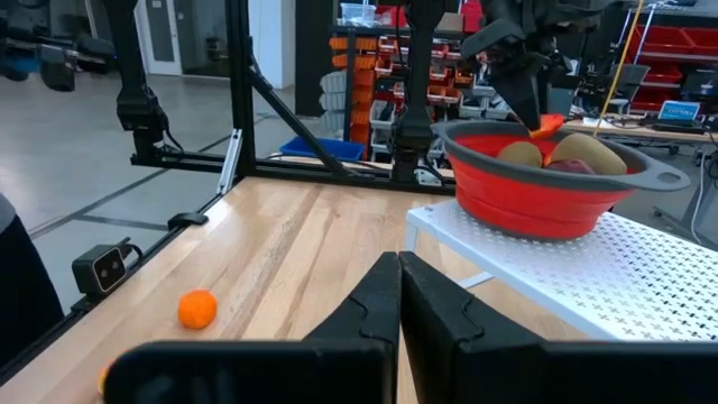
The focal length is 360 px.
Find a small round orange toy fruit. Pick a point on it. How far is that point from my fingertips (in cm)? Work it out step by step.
Where the fingertips would meet: pixel (395, 265), depth ≈ 10.9 cm
Small round orange toy fruit: pixel (198, 302), depth ≈ 39.9 cm
Ahead = object depth − fingertip depth = 39.9 − 10.9 = 29.0 cm
Right of the fingertips ≈ -19.1 cm
Down from the fingertips ≈ 9.1 cm
Straight-line distance = √(ahead² + right² + down²) = √(29.0² + (-19.1)² + 9.1²) = 35.9 cm
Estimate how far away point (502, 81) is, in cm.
40.6
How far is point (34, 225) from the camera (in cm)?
209.6
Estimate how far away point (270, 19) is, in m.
5.100
